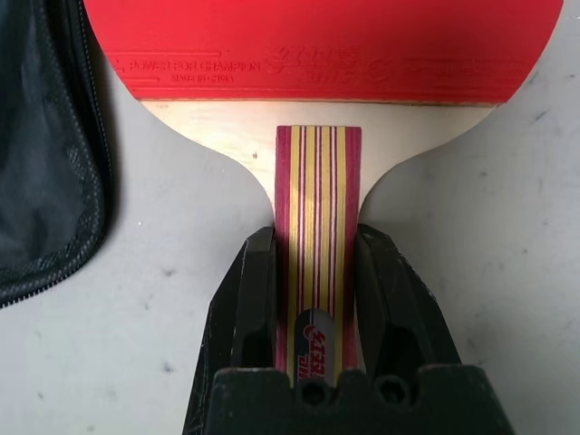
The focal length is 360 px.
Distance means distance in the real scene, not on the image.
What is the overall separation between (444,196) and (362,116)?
0.044 meters

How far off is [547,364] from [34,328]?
194mm

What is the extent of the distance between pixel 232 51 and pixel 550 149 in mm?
114

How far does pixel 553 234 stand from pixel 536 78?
5.6 cm

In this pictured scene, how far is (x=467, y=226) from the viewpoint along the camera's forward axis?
128 millimetres

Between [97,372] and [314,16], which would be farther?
[97,372]

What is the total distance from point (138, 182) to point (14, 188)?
0.043 m

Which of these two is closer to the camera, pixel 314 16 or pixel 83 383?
pixel 314 16

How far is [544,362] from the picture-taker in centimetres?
12.7

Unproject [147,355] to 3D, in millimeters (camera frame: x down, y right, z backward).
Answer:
(53, -53, -137)

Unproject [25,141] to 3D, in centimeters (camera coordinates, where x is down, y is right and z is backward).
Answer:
(-2.7, -9.2, -12.7)

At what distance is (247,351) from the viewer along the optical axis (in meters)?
0.074

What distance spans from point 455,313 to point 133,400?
12.6 cm

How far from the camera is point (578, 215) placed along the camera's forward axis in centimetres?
12.5

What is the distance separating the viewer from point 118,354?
138 mm

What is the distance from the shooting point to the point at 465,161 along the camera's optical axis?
0.417ft

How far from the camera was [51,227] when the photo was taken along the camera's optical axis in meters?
0.128

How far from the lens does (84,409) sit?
140mm

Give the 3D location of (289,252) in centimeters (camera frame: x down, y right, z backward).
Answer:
(1.1, 0.2, -11.1)

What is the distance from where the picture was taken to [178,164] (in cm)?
13.4
